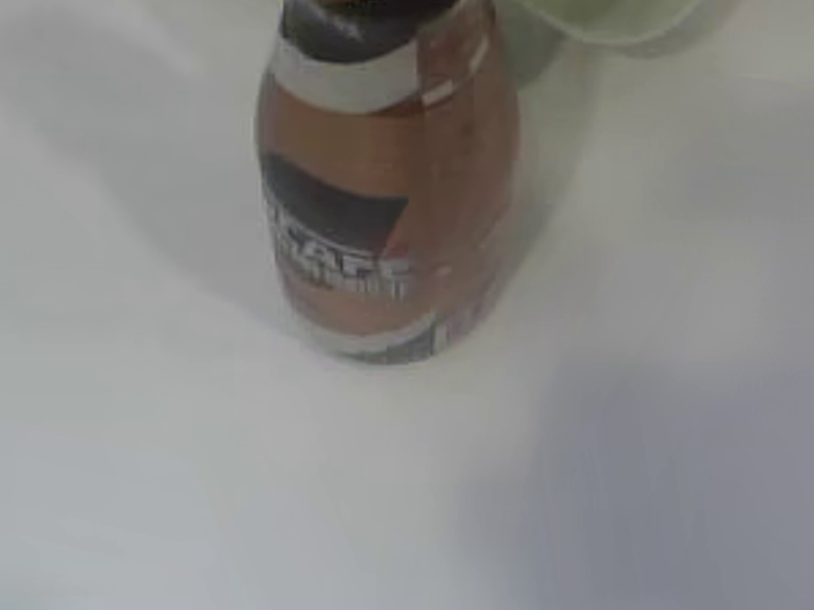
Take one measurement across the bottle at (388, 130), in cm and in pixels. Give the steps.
True size ≈ 5.5 cm
Endpoints: (257, 130), (518, 130)
Size in pixels = 518 − 257 = 261 px
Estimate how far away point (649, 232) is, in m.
0.363
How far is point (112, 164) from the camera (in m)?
0.372
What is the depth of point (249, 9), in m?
0.384
